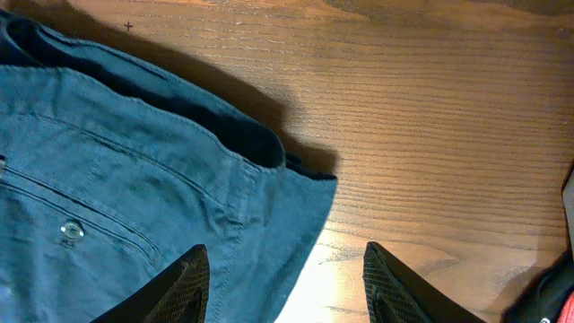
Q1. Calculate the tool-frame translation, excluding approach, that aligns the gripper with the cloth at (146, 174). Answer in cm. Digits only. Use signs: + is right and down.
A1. (-10.6, 3.1)

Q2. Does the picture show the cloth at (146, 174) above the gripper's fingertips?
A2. yes

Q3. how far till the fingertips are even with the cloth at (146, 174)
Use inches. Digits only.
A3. 4.9

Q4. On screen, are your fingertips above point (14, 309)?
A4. yes

